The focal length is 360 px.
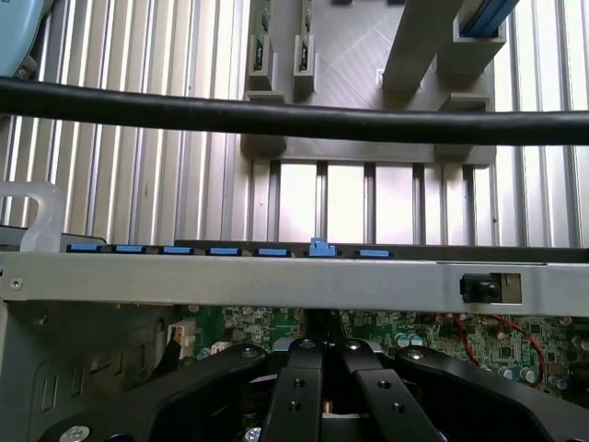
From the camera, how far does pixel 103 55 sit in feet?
1.067

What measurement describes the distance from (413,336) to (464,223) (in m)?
0.101

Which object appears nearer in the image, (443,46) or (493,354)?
(493,354)

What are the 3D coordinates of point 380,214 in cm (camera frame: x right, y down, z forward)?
(7.0, -0.9, 29.4)

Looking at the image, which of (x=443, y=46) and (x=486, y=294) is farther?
(x=443, y=46)

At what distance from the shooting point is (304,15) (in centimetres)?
29.4

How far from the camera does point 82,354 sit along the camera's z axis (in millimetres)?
175

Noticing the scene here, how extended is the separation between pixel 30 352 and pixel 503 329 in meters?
0.280

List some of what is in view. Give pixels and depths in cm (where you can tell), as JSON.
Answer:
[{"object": "black cable", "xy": [294, 118]}, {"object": "grey case wall", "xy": [275, 280], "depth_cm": 12.2}]

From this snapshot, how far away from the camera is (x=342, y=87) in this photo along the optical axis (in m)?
0.302

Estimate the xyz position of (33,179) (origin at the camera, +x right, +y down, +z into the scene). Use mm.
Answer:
(-226, -40, 311)

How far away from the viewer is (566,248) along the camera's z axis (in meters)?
0.267

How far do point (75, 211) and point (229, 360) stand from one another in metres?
0.266

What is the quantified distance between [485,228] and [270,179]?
0.586 ft

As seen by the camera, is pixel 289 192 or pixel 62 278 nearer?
pixel 62 278

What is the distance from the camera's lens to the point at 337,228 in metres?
0.294

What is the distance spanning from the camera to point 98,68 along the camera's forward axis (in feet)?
1.061

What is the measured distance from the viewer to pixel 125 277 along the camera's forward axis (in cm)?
12.6
